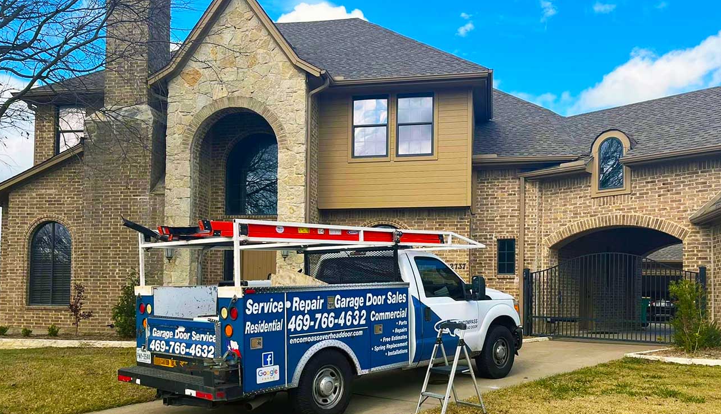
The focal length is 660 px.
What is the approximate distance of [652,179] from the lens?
1556 cm

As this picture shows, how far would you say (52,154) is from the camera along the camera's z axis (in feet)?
63.3

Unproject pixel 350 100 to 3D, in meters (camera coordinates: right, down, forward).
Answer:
(-0.25, -2.74, 17.00)

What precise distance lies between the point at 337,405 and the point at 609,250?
15235 millimetres

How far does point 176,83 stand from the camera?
54.3ft

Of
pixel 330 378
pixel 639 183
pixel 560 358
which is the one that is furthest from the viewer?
pixel 639 183

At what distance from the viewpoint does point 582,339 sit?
1573cm

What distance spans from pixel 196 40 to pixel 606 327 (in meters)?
13.9

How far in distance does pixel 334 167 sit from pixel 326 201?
2.92 ft

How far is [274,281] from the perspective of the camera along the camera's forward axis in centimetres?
835

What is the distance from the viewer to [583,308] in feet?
61.2

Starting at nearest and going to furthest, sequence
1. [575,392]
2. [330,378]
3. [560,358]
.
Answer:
[330,378], [575,392], [560,358]

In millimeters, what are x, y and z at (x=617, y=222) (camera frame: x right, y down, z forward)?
(6283, 378, 16043)

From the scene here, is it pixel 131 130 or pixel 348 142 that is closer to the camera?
pixel 131 130

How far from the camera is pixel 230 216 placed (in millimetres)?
18196

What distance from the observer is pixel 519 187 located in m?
17.3

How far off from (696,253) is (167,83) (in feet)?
43.6

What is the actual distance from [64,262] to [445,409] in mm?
14165

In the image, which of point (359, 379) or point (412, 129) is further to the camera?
point (412, 129)

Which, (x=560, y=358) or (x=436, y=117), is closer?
(x=560, y=358)

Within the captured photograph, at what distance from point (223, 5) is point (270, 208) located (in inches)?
215

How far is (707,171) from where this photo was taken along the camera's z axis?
1477cm

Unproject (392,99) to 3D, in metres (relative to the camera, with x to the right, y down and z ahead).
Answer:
(0.82, -2.77, 16.87)
